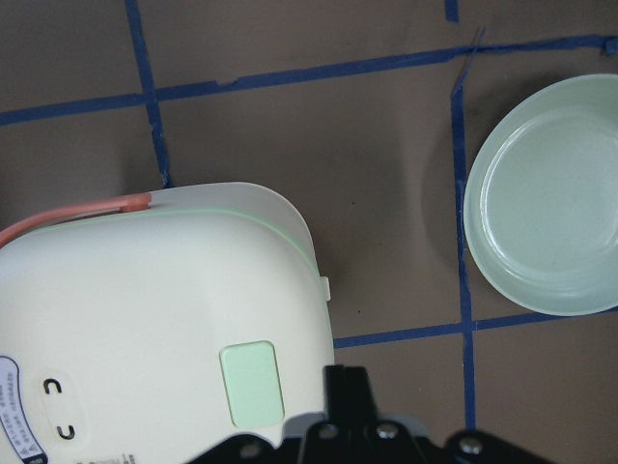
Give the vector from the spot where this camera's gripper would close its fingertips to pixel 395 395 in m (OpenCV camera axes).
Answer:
(0.066, 0.098, 0.265)

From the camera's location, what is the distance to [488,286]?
401mm

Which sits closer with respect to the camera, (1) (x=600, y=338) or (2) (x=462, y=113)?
(2) (x=462, y=113)

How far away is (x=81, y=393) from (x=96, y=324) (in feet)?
0.120

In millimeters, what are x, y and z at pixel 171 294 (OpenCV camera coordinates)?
(-67, 31, 209)

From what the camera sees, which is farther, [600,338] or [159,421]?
[600,338]

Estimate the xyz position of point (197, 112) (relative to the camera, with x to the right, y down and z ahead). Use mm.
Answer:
(-94, -93, 358)

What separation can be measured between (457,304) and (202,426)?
0.859ft

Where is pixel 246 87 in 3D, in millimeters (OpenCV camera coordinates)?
(-54, -112, 354)

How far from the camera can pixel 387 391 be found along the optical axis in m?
0.423

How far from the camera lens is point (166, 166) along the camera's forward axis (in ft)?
1.204

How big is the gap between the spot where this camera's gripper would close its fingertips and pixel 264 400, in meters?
0.072

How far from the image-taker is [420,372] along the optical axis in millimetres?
419

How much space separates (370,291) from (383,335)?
0.149ft

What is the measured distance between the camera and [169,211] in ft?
0.731

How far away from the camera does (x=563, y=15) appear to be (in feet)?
1.138

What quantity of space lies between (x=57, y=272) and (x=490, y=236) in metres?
0.316

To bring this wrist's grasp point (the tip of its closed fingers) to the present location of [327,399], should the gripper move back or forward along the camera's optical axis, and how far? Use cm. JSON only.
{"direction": "back", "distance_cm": 2.6}

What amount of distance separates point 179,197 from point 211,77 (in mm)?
126

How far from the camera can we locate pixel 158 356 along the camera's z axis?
0.213 m

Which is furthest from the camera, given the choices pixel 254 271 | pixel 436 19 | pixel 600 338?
pixel 600 338

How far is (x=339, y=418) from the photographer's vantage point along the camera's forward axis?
122mm

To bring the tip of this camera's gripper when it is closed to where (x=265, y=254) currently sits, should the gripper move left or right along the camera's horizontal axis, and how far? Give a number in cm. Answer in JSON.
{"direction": "left", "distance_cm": 3.5}

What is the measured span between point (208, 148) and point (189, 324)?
19.2 centimetres

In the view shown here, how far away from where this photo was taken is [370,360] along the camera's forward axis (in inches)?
16.33

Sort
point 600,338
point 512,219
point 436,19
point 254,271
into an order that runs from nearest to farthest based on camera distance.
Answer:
point 254,271 < point 436,19 < point 512,219 < point 600,338
